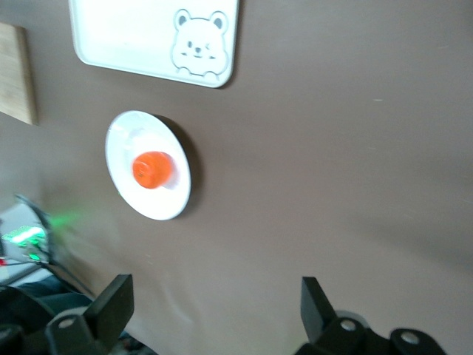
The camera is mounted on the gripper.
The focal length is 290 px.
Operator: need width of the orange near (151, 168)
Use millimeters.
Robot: 78 millimeters.
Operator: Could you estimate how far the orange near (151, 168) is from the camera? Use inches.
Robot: 21.1 inches.
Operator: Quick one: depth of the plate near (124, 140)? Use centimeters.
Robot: 59.9 centimeters.
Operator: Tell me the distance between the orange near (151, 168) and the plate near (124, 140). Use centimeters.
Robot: 11.8 centimeters.
